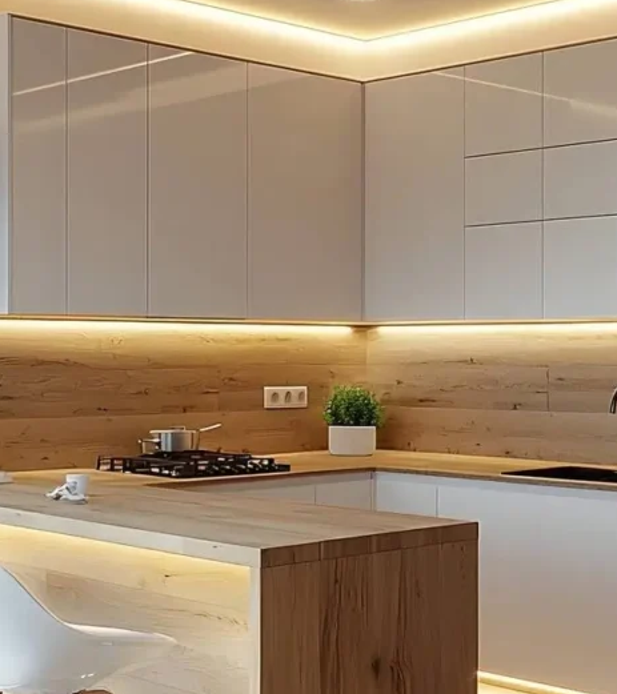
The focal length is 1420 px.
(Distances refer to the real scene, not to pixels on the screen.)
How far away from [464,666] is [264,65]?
2712 mm

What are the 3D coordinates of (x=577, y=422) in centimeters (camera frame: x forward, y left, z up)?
(555, -106, -30)

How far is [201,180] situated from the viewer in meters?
5.21

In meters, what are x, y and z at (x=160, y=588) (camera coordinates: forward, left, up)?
(3.62, 0.38, -0.62)

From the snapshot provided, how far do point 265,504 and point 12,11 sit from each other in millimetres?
2198

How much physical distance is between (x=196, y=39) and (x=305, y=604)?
3019 mm

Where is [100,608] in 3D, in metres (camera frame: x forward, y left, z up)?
(3.82, 0.56, -0.71)

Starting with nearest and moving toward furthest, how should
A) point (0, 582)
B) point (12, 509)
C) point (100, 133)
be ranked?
point (0, 582) < point (12, 509) < point (100, 133)

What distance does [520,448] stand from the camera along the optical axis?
5.76 meters

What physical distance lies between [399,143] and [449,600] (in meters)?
2.68

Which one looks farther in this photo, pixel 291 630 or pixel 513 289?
pixel 513 289

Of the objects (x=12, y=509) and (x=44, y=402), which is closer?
(x=12, y=509)

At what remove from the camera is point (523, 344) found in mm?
5771

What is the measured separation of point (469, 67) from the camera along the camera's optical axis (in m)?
5.54

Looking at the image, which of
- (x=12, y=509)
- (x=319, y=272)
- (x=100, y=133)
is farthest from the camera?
(x=319, y=272)

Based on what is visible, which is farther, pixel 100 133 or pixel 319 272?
pixel 319 272

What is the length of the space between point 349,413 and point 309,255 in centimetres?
68

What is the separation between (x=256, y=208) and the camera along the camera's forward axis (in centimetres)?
545

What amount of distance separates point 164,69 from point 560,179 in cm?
149

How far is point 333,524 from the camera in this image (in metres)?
3.48

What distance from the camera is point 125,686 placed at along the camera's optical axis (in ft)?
12.2

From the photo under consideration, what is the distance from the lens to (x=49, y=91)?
15.5 feet

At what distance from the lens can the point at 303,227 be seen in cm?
566
